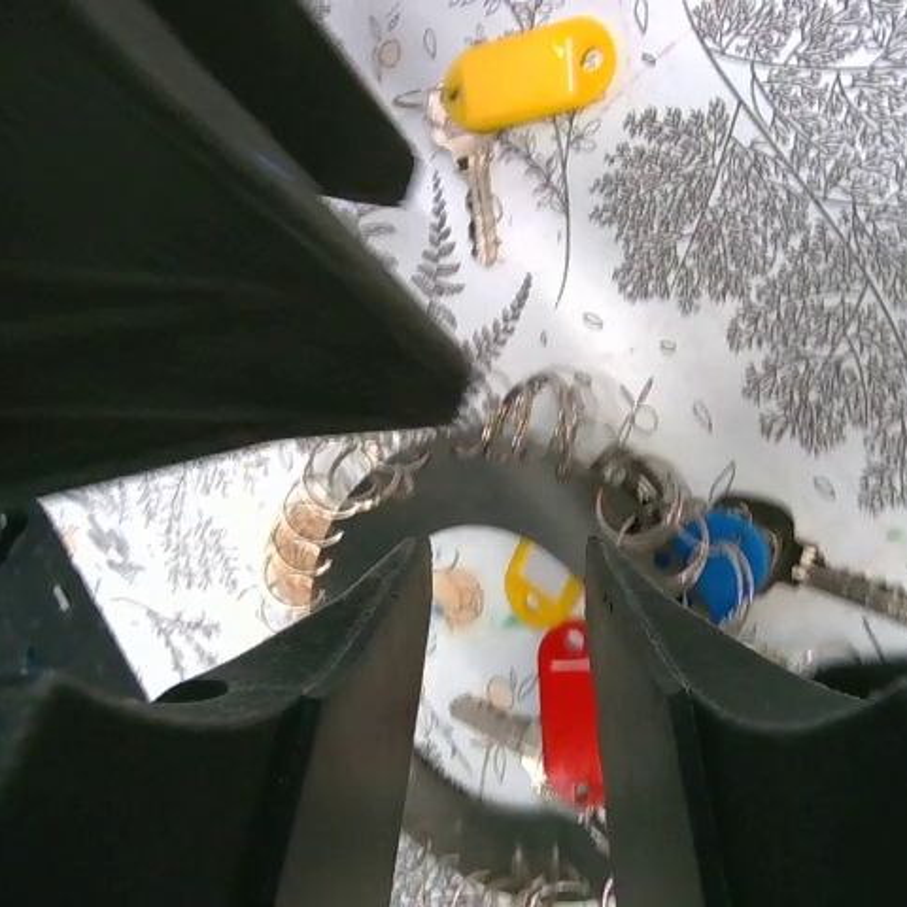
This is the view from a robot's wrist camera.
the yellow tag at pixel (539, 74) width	23 mm
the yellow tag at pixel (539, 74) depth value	191 mm
